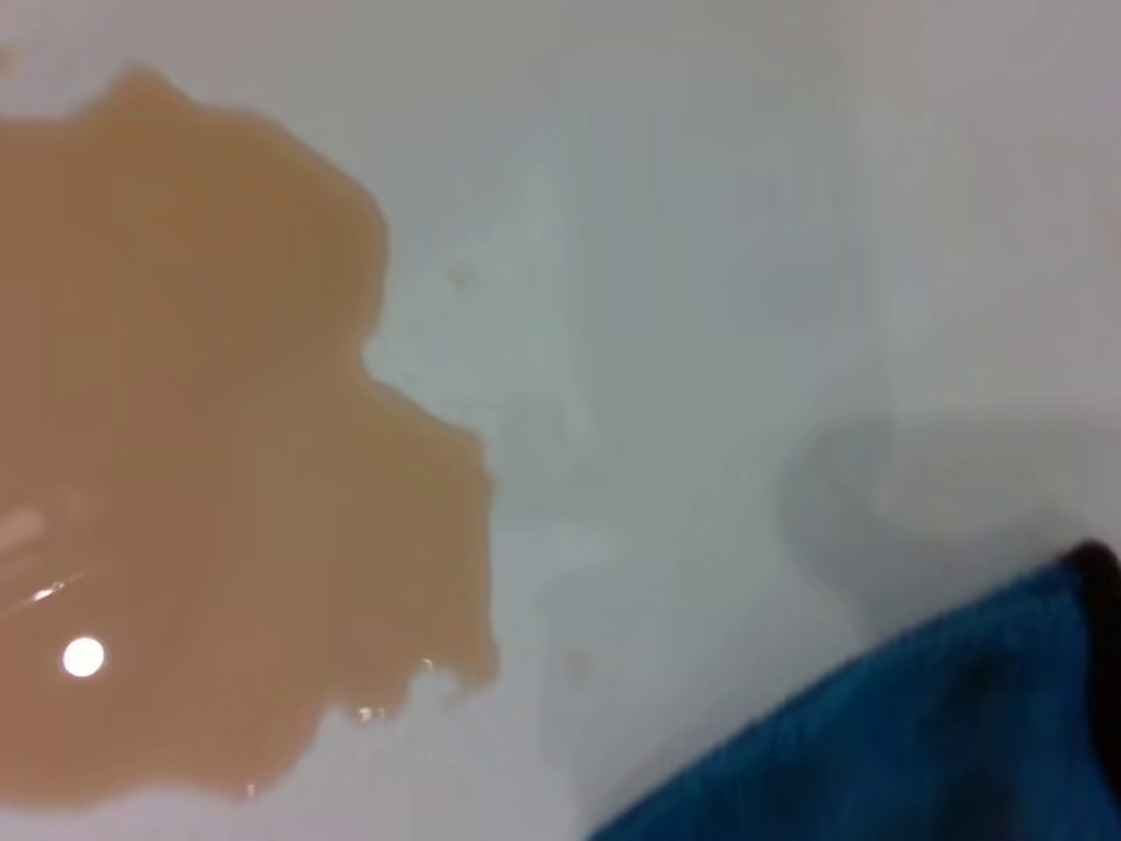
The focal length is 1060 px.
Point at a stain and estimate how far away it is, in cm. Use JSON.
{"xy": [195, 456], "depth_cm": 18.1}
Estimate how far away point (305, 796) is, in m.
0.177
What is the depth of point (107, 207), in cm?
18.5
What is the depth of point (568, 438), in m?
0.189
